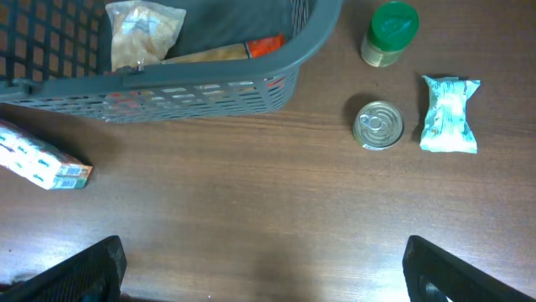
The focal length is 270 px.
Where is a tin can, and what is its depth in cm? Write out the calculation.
Position in the image: (378, 125)
Edge pixels: (353, 125), (404, 125)
Size in the image = 404 − 353 = 51 px
Physical size ≈ 7.7 cm
Depth = focal length × physical size / size in the image = 270 × 7.7 / 51 = 40.8 cm
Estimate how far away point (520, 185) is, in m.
0.420
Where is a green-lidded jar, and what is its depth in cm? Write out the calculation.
Position in the image: (394, 28)
Edge pixels: (370, 23), (407, 45)
Size in the image = √((407 − 370)² + (45 − 23)²) = 43 px
Physical size ≈ 6.2 cm
Depth = focal length × physical size / size in the image = 270 × 6.2 / 43 = 38.9 cm
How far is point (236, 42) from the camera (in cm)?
48.4
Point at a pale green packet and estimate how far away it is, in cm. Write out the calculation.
Position in the image: (447, 137)
Edge pixels: (448, 151), (451, 77)
Size in the image = √((451 − 448)² + (151 − 77)²) = 74 px
Physical size ≈ 11.6 cm
Depth = focal length × physical size / size in the image = 270 × 11.6 / 74 = 42.3 cm
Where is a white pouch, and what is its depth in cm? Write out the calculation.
Position in the image: (147, 22)
Edge pixels: (112, 36), (180, 30)
Size in the image = √((180 − 112)² + (36 − 30)²) = 68 px
Physical size ≈ 12.4 cm
Depth = focal length × physical size / size in the image = 270 × 12.4 / 68 = 49.2 cm
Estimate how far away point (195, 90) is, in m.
0.282
